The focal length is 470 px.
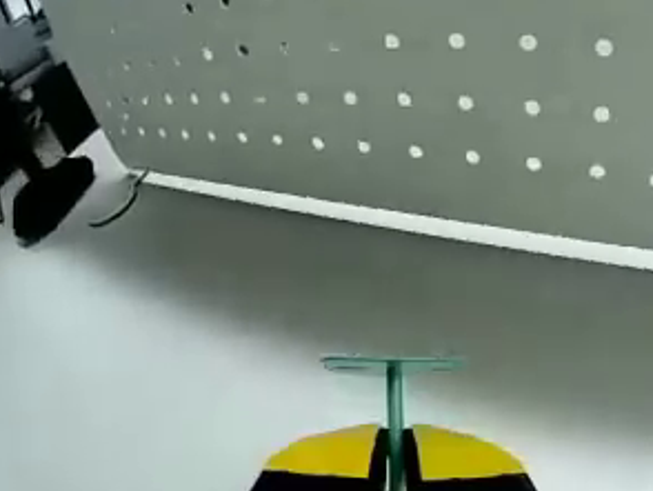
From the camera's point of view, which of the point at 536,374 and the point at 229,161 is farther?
the point at 229,161

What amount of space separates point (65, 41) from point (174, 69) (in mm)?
122

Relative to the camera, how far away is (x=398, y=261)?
226 millimetres

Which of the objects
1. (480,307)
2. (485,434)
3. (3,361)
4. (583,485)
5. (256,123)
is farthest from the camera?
(3,361)

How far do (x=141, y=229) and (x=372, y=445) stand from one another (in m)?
0.267

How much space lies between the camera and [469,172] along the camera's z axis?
0.192 meters

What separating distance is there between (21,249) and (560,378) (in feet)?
1.380

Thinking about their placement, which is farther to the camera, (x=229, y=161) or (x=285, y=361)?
(x=229, y=161)

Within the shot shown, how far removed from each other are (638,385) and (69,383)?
0.279 meters

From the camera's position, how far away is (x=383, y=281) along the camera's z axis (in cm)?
22.1

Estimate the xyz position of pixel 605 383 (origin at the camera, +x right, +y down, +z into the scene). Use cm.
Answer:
(10.3, 5.5, 14.9)

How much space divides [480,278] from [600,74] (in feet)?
0.345

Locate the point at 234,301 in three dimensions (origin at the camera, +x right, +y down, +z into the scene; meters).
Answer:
(-0.048, 0.029, 0.240)

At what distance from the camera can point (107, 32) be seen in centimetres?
24.7

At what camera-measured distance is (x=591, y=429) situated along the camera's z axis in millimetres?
140

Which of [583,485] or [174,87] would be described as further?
[174,87]

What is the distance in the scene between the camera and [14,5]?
3581mm

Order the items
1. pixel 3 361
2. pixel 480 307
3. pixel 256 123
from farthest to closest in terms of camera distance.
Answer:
pixel 3 361
pixel 256 123
pixel 480 307

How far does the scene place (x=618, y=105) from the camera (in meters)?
0.133

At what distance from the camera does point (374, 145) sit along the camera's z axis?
208 millimetres

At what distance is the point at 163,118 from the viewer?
0.283m

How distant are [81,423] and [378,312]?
0.547 ft

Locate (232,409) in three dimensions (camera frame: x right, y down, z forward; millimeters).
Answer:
(-42, 72, 195)
